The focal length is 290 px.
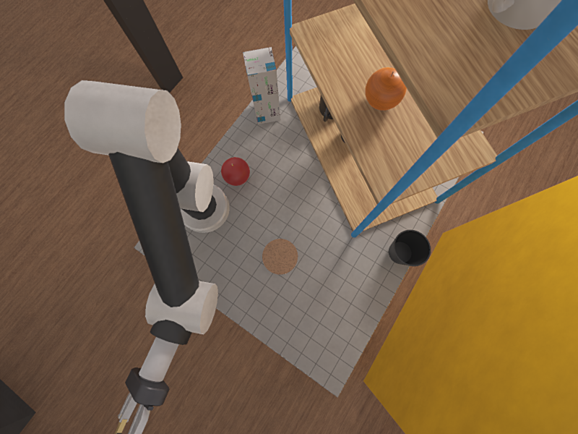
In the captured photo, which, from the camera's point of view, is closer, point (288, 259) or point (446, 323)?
point (288, 259)

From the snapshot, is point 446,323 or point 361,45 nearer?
point 361,45

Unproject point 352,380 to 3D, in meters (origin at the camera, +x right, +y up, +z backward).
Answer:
(0.302, -0.774, -1.353)

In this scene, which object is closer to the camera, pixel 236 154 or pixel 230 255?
pixel 230 255

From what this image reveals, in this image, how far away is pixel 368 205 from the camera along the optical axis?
778 mm

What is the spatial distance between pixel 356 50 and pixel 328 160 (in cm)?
28.2

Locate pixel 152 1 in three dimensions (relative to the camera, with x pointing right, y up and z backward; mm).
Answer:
(-961, 1513, -2007)

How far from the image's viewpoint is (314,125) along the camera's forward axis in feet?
2.778

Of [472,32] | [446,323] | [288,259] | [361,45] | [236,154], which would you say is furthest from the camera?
[446,323]

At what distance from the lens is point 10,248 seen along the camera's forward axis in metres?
1.557

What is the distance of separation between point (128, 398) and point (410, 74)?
2.425 feet

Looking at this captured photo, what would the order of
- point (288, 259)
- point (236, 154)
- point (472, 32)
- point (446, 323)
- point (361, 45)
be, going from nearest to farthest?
point (472, 32) < point (361, 45) < point (288, 259) < point (236, 154) < point (446, 323)

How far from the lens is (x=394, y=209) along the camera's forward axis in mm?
774

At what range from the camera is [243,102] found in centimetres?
177.2

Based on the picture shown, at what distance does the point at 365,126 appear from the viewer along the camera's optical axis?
57.3cm

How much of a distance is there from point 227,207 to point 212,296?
256 millimetres

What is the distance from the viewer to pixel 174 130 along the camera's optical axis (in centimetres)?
45.0

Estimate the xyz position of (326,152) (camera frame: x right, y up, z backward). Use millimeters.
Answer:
(109, 184, -822)

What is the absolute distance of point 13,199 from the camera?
1.633 m

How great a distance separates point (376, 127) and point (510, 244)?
67.5 cm

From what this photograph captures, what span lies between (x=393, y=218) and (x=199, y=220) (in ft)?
1.697

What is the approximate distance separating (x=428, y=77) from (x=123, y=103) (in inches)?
14.81

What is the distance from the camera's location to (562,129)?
1678 millimetres
